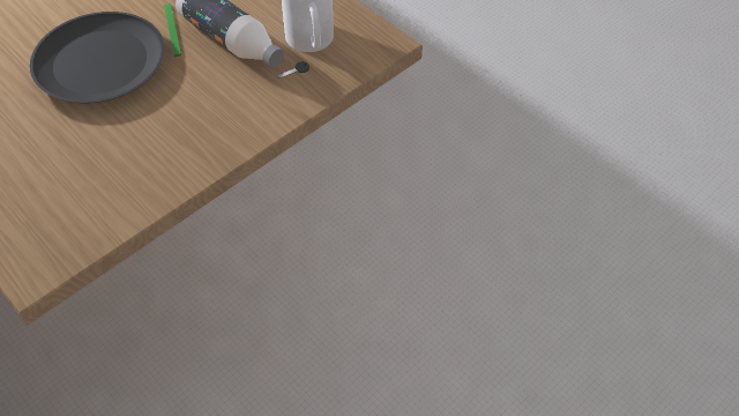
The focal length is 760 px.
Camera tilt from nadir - 36 deg
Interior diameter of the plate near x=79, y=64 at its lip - 183 millimetres
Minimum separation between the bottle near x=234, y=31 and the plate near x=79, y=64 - 41 millimetres
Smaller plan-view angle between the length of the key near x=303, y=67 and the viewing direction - 66 deg
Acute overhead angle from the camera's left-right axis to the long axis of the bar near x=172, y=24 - 74 deg
